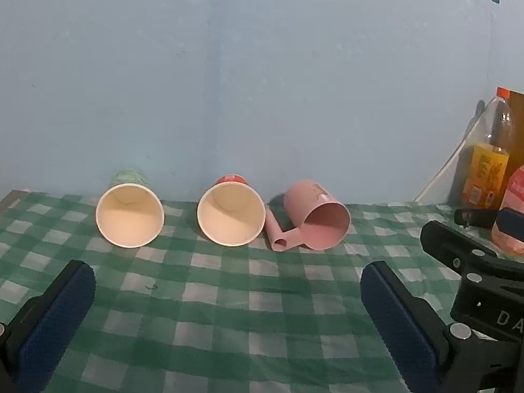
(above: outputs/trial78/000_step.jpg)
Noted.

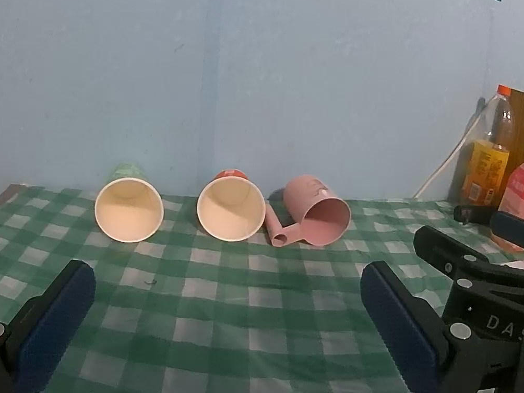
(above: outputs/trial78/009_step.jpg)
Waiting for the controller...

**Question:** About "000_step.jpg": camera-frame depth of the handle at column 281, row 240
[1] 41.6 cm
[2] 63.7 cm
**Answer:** 1

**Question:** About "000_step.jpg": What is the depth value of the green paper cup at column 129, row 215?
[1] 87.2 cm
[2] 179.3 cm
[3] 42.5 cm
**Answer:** 3

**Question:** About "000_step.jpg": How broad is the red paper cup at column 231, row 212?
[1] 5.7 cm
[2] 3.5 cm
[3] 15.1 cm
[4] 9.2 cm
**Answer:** 4

